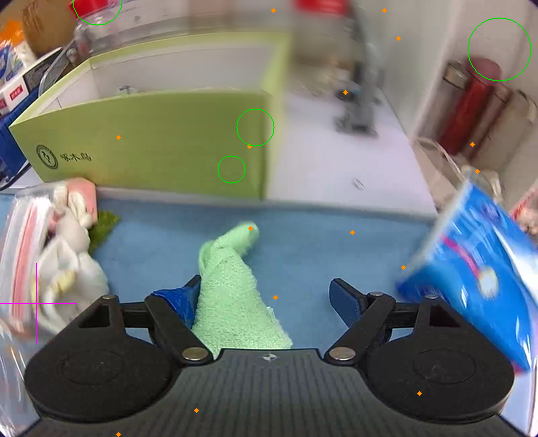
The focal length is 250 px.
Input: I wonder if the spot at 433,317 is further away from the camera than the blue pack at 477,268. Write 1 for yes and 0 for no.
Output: 0
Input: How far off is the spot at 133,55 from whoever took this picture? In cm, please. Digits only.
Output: 22
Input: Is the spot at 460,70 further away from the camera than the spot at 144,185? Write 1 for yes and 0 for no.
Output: 1
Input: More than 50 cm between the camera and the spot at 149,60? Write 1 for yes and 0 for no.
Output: 0
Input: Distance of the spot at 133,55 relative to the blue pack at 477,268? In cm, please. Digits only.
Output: 39
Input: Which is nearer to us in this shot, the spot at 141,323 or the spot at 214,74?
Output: spot at 141,323
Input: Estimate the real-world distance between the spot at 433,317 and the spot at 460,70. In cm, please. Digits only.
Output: 45
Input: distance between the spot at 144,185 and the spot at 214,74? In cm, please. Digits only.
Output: 15
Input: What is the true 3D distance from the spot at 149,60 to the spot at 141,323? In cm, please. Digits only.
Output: 29
